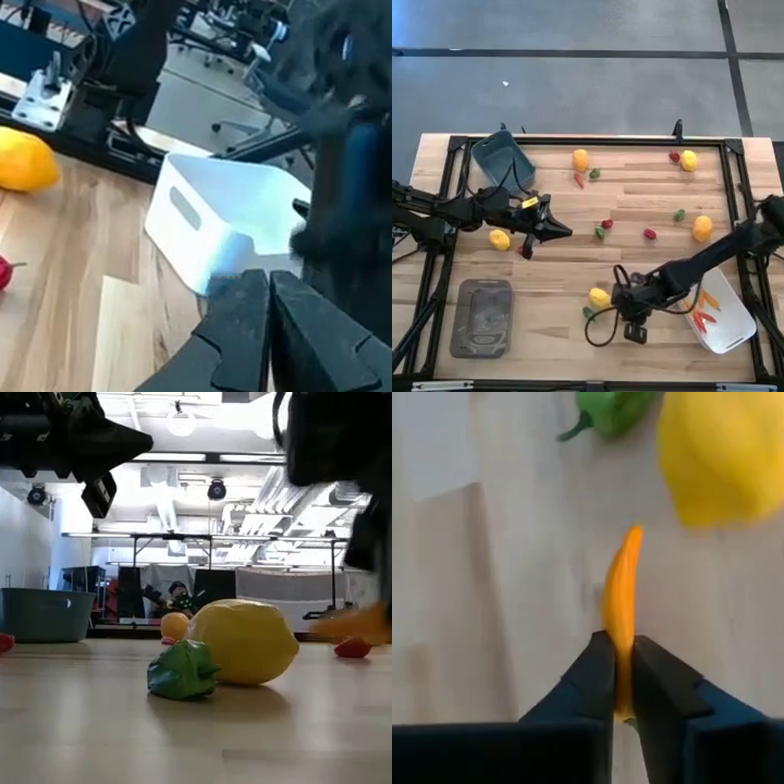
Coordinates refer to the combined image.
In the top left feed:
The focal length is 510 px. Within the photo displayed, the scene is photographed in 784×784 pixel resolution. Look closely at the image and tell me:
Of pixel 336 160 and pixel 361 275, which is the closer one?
pixel 361 275

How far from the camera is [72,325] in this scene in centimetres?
37.8

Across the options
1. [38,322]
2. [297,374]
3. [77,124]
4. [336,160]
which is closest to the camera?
[297,374]

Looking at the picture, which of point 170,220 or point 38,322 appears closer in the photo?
point 38,322

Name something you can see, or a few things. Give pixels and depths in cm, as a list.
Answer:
- white tub (210, 217): 44.6 cm

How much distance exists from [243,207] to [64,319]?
282 mm

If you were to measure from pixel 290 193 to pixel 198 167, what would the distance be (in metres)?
0.144

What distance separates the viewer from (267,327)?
0.260ft

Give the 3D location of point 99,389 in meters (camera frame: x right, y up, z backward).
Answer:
(-0.063, -0.129, -0.338)

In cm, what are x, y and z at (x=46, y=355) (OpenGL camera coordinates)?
(-10.0, -10.7, -34.5)

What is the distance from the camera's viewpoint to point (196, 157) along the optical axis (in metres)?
0.532

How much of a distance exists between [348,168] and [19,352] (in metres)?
0.243

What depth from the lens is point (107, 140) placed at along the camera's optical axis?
628 mm

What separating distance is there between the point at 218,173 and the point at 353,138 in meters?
0.266

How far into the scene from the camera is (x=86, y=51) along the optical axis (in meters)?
0.579

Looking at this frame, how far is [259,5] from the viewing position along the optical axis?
165.0cm

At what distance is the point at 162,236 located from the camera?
1.659 feet

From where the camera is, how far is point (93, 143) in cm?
61.2
